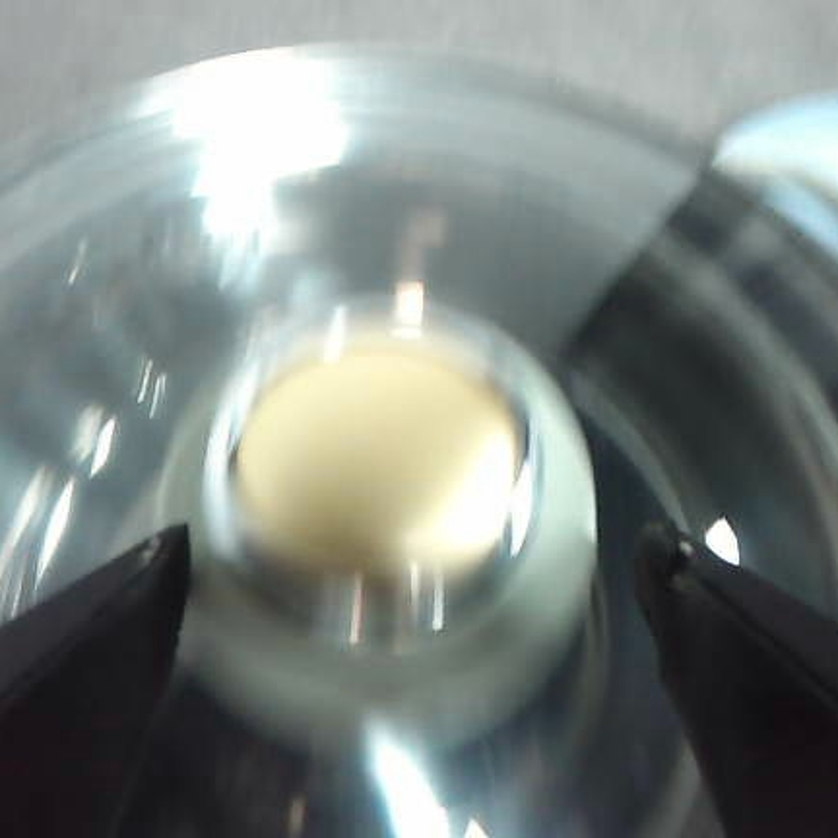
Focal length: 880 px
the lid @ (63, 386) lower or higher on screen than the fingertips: Higher
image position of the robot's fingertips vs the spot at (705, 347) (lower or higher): Lower
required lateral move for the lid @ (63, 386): Left
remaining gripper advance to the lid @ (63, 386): 7.6cm
